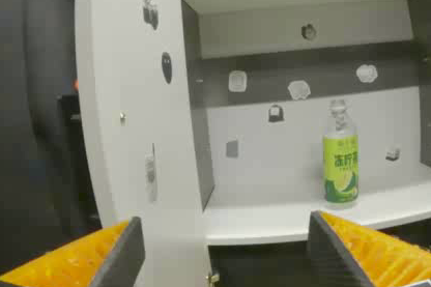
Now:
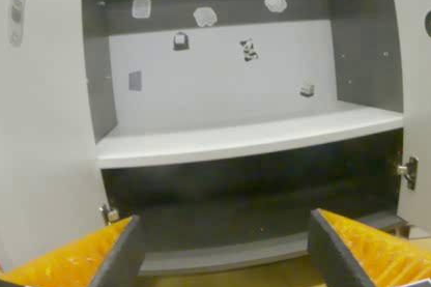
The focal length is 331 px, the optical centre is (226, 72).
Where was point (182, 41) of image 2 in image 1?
[277, 113]
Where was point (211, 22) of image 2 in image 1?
[305, 95]
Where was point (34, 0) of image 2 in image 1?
[156, 148]
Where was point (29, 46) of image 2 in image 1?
[158, 192]
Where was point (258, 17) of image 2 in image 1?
[350, 87]
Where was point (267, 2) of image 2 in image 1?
[359, 73]
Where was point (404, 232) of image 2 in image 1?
out of view
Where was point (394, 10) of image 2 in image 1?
out of view
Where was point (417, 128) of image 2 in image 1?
out of view
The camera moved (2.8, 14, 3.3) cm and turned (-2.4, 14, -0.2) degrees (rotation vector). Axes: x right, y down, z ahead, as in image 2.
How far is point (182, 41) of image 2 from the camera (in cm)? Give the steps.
Same point in image 1: (277, 113)
Lens distortion: too large to triangulate
Depth ≈ 66.7 cm
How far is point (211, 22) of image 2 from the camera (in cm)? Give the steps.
Same point in image 1: (305, 95)
Lens distortion: too large to triangulate
Depth ≈ 67.5 cm
